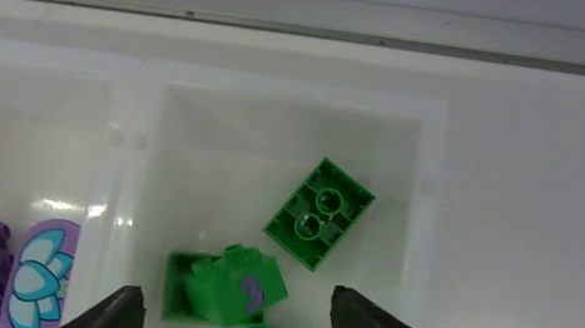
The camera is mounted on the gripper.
Question: Is the breadth of the green brick @ column 330, row 202 smaller than 1 cm?
Answer: No.

Question: Work out how long the green brick @ column 330, row 202 is. No need to be exact.
Answer: That's around 5 cm.

Question: Tell me the distance from the viewpoint to the green brick @ column 330, row 202. No need to be exact.
Answer: About 24 cm.

